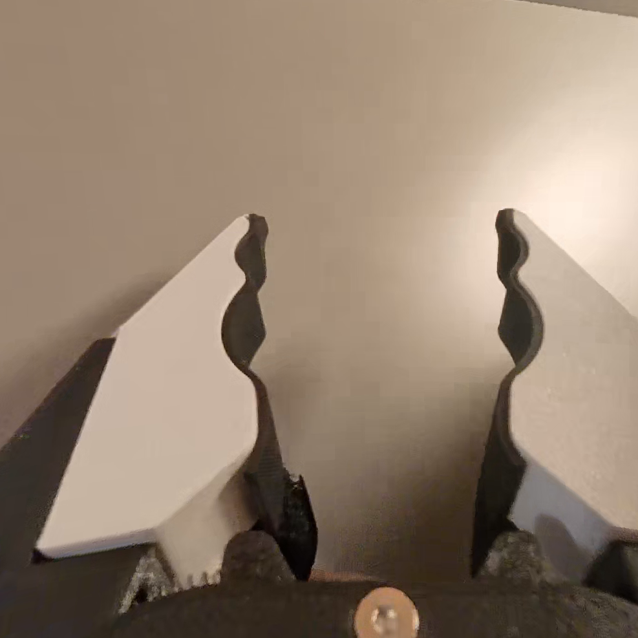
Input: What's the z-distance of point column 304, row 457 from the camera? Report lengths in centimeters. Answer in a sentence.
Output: From the lens, point column 304, row 457 is about 15.6 centimeters away.
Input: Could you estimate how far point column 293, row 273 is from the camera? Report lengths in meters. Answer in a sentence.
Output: From where the picture was taken, point column 293, row 273 is about 0.174 meters away.
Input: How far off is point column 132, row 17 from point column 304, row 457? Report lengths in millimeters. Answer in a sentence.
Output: The estimated distance from point column 132, row 17 to point column 304, row 457 is 165 millimeters.
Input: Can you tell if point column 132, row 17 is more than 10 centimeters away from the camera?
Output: Yep
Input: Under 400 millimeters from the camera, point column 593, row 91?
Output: Yep
